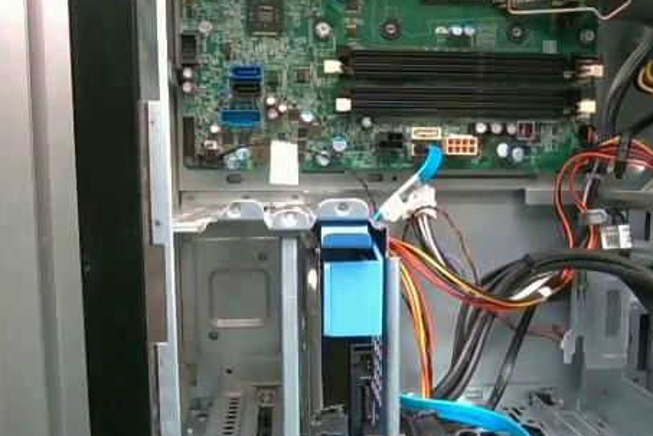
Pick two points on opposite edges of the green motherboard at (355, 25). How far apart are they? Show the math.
True size ≈ 24.3 cm
Endpoints: (179, 25), (596, 25)
Apparent size = 596 − 179 = 417 px
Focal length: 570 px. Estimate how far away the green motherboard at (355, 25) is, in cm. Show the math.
Distance from the camera = focal length × true size ÷ apparent size = 570 × 24.3 ÷ 417 = 33.2 cm
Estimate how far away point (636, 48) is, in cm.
33.6
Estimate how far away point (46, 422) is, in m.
0.35
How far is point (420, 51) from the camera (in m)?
0.33
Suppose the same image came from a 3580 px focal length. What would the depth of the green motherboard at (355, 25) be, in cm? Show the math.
Distance from the camera = focal length × true size ÷ apparent size = 3580 × 24.3 ÷ 417 = 208.6 cm
